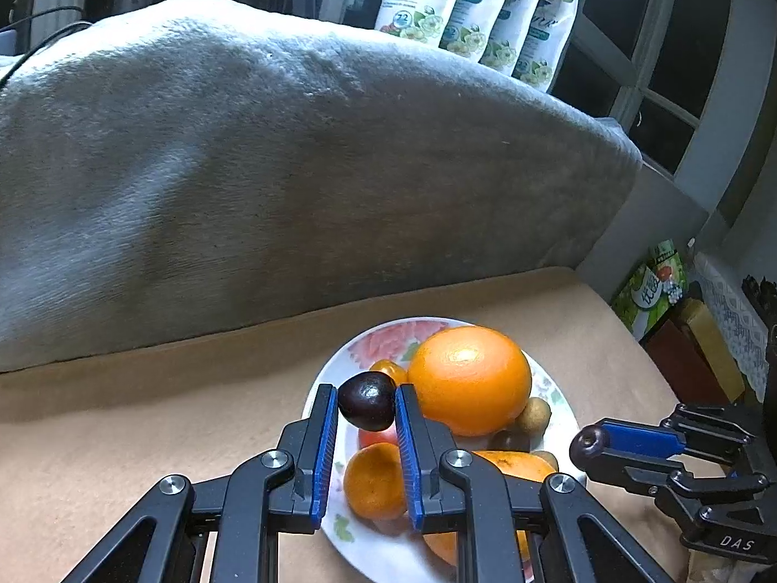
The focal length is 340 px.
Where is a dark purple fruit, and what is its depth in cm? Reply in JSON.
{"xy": [367, 401], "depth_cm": 11.4}
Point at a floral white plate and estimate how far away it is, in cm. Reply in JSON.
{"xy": [389, 558], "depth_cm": 12.6}
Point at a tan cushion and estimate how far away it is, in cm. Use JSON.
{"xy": [96, 464], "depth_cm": 13.2}
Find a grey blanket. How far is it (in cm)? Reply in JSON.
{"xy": [241, 172], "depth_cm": 13.0}
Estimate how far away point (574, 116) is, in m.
0.205
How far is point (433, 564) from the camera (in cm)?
12.9
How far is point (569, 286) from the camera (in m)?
0.350
